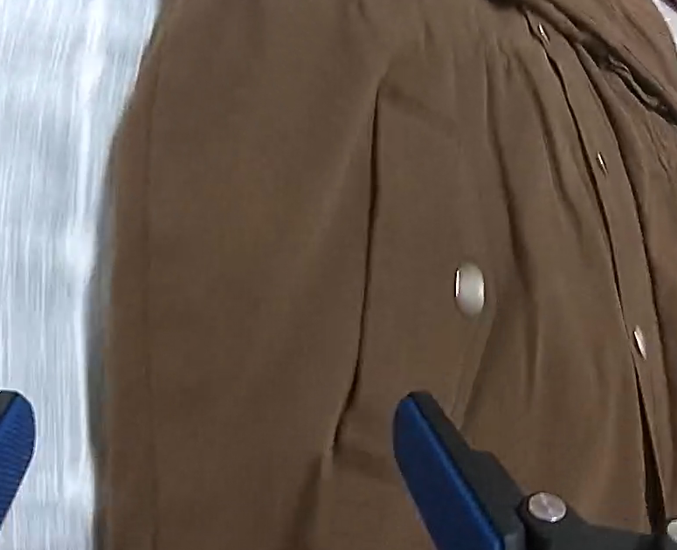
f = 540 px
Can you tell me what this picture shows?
A brown buttoned garment lies on a pale, streaky surface, with the blue and black fingers of a gripper at the bottom edge.
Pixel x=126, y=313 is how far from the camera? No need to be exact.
14 cm
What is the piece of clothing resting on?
The clothing is resting on a pale grey-white surface.
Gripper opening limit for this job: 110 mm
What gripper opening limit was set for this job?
110 mm
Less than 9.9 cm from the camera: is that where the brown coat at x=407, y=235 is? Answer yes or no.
no
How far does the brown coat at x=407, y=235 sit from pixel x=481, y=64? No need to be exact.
13 cm
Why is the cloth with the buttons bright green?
It isn't green; it's brown.
